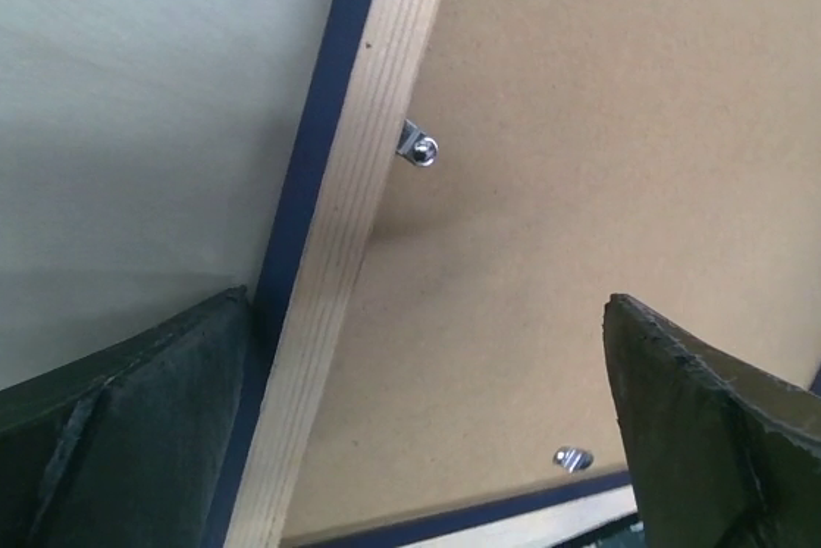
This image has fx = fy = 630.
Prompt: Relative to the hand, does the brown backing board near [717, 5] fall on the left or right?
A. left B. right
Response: B

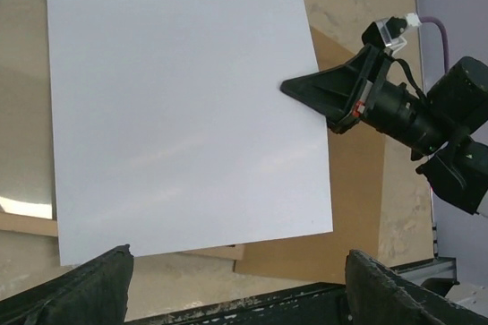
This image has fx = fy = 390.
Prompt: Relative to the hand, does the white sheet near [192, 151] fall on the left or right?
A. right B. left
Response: B

